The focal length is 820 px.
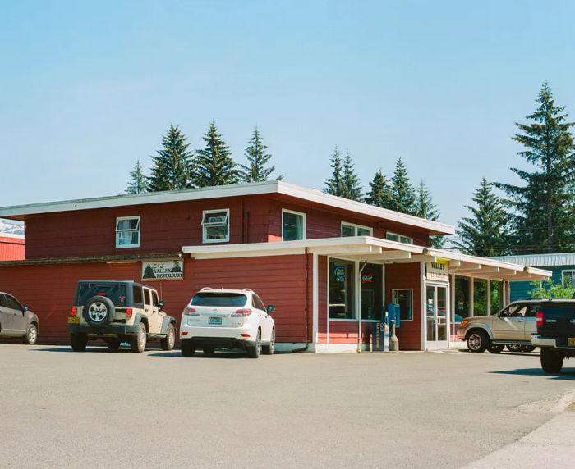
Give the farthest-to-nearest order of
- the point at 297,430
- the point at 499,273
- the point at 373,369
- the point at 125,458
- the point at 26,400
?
the point at 499,273 > the point at 373,369 > the point at 26,400 > the point at 297,430 > the point at 125,458

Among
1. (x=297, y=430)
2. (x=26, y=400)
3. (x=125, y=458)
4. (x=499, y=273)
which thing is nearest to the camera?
(x=125, y=458)

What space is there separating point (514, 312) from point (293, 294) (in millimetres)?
7794

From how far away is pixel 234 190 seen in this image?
2845cm

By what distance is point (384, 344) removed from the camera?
2830 centimetres

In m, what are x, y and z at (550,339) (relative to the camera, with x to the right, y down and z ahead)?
(5.58, 2.22, 17.36)

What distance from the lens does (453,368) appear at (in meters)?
19.2

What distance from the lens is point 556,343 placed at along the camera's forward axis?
17312mm

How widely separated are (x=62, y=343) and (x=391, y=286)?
12257mm

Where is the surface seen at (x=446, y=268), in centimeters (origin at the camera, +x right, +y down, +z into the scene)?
(615, 132, 3170)

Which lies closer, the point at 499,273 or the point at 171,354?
the point at 171,354

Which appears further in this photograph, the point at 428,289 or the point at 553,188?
the point at 553,188

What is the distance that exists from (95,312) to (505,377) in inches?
427

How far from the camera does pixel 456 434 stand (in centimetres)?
902

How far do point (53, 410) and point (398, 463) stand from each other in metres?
4.70

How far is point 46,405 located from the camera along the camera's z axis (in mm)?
10430

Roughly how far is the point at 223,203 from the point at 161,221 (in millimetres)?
3029

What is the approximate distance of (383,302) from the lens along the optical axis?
99.0 feet

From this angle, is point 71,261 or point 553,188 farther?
point 553,188

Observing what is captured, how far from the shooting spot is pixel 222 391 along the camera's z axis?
493 inches

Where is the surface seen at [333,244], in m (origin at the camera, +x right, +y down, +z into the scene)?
(1.39, 0.31, 24.59)

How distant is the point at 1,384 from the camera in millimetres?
12641

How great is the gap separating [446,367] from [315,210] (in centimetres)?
1219
